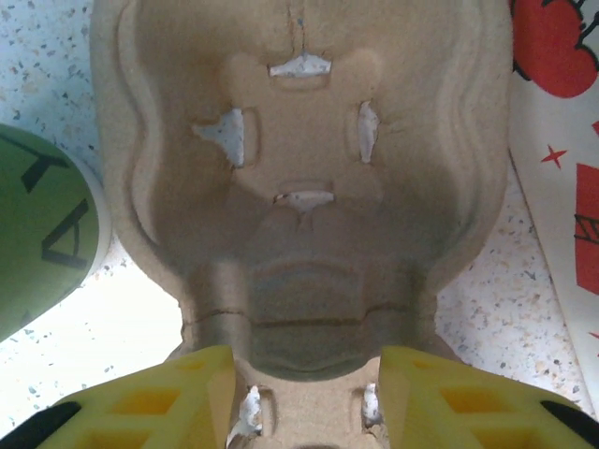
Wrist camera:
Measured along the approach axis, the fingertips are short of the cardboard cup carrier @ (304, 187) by 2.4 inches.
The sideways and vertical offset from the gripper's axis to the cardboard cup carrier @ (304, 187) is 0.0 inches to the left and 1.0 inches up.
